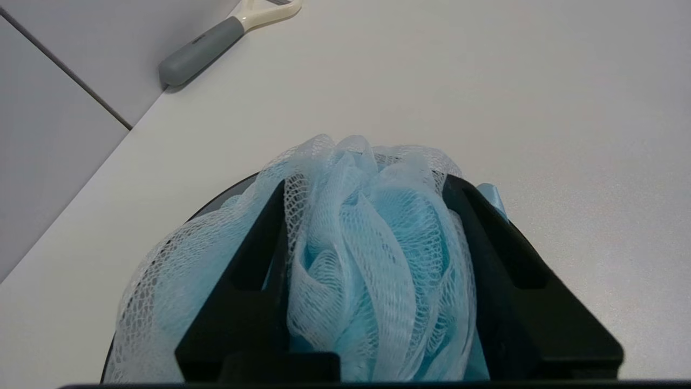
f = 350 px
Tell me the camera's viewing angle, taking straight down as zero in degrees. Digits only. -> 29
